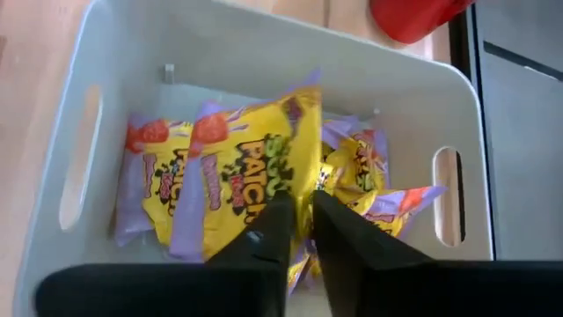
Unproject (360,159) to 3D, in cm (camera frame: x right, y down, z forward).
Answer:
(5.1, 0.2, 18.4)

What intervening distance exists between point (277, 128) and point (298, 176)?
0.026 m

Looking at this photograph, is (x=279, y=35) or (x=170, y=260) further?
(x=170, y=260)

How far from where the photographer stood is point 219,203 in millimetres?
120

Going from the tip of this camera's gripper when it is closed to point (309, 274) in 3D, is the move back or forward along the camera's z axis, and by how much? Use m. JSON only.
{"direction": "forward", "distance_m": 0.060}

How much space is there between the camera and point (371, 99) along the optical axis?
19.3cm

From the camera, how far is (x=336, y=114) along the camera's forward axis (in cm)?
21.8

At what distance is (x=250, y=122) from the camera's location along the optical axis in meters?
0.128

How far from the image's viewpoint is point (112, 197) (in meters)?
0.157

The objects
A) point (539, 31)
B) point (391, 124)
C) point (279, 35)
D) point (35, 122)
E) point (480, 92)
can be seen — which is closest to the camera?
point (279, 35)

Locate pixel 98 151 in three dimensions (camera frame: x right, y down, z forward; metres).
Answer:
(-0.080, -0.002, 0.125)

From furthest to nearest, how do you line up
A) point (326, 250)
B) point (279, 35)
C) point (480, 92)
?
point (480, 92), point (279, 35), point (326, 250)

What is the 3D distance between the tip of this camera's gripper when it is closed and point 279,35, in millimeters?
82

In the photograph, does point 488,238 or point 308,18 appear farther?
point 308,18

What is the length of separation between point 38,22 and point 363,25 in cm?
23.3

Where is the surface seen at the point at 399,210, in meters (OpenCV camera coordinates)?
(0.066, 0.030, 0.158)

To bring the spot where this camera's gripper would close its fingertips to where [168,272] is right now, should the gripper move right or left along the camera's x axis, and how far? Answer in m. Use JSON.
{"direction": "left", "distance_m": 0.024}

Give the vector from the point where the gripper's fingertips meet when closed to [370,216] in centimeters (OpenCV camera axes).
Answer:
(3.7, 1.3, 4.4)

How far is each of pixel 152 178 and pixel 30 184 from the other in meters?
0.065

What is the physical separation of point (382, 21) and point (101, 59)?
216mm

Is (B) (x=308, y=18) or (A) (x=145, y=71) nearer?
(A) (x=145, y=71)

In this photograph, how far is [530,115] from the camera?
1.638m

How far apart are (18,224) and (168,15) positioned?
133mm

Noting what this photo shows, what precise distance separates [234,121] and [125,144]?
7.6 centimetres

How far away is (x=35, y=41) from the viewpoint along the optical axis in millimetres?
165

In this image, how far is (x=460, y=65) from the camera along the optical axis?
0.876 ft

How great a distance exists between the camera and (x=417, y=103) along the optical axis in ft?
0.598
